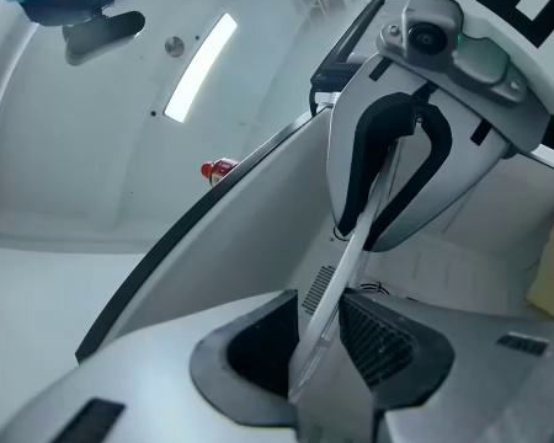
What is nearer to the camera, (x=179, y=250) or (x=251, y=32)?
(x=179, y=250)

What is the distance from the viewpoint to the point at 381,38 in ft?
0.242

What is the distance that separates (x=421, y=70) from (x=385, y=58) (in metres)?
0.025

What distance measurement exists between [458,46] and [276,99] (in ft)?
10.445

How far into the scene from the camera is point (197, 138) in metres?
2.130

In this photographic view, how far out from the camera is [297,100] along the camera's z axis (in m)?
2.523

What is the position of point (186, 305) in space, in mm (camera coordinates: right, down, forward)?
(-66, 61, 129)

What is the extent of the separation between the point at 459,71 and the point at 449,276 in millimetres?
293

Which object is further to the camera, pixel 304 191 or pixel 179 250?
pixel 304 191

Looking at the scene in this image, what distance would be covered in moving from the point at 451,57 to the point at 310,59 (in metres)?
3.550

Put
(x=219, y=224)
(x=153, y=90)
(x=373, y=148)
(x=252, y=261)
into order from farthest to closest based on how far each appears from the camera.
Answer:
1. (x=153, y=90)
2. (x=252, y=261)
3. (x=219, y=224)
4. (x=373, y=148)

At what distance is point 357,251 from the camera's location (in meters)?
0.082

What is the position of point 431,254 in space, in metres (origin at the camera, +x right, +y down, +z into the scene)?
(0.244, 0.062, 0.238)

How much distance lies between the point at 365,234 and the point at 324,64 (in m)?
0.226

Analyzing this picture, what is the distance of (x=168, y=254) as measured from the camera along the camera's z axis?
4.75 inches

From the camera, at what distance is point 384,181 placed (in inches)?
4.12

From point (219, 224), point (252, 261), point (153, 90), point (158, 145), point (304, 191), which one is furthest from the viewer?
point (158, 145)

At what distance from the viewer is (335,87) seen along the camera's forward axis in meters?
0.188

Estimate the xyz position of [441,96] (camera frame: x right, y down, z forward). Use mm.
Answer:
(96, -73, 68)

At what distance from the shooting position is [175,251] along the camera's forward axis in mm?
122

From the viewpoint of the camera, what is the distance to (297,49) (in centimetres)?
245.5

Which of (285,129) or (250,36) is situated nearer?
(285,129)

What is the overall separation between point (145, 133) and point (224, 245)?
2.163 meters
